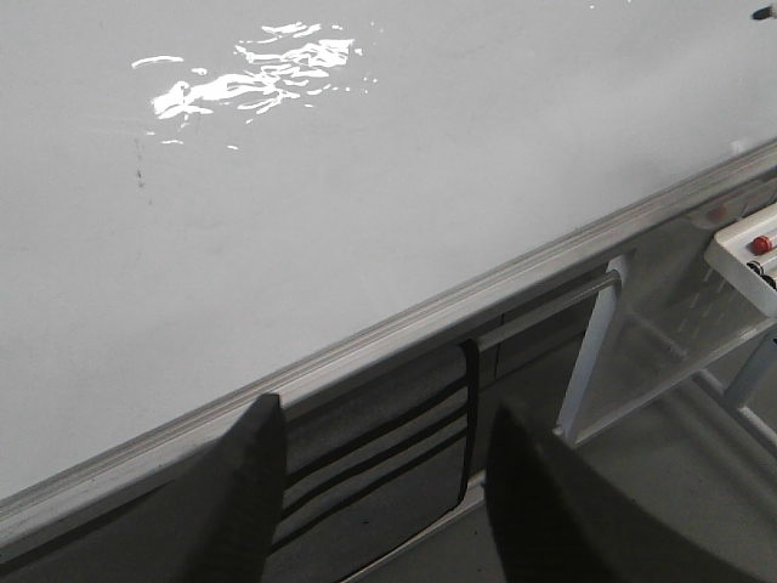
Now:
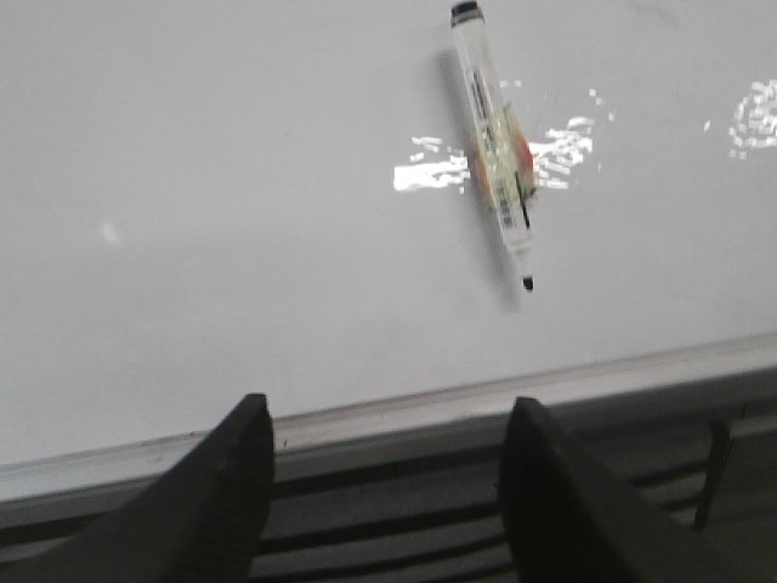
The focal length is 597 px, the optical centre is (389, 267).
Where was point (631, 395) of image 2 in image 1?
[371, 365]
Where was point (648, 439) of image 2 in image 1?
[410, 376]
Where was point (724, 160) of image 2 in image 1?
[412, 109]
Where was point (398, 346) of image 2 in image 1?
[97, 394]
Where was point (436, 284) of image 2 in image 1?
[125, 312]
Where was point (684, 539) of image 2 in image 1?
on the gripper
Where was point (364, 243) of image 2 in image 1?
[11, 287]
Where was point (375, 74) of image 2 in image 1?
out of view
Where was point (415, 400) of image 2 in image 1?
[138, 443]
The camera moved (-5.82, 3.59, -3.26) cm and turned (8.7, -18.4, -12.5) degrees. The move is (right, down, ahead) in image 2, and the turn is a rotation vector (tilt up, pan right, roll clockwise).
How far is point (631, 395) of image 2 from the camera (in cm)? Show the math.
In image 1: (371, 365)
Lens distortion: small
Corrected for the turn = (371, 365) rotated by (-8.7, 18.4, 12.5) degrees = (536, 482)
Shift in x = 536 - 631 = -95 px
Pixels from centre = 536 - 389 = 147 px
Depth = (focal length × move right - pixels from centre × move ahead) / shift = (597 × (-5.82) - 147 × (-3.26)) / (-95) = (-3474.54 - (-479.22)) / (-95) = -2995.32 / (-95) = 31.5 cm
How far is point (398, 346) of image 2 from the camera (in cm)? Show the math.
In image 1: (97, 394)
Lens distortion: small
Corrected for the turn = (97, 394) rotated by (-8.7, 18.4, 12.5) degrees = (274, 431)
Shift in x = 274 - 398 = -124 px
Pixels from centre = 274 - 389 = -115 px
Depth = (focal length × move right - pixels from centre × move ahead) / shift = (597 × (-5.82) - (-115) × (-3.26)) / (-124) = (-3474.54 - 374.9) / (-124) = -3849.44 / (-124) = 31.0 cm
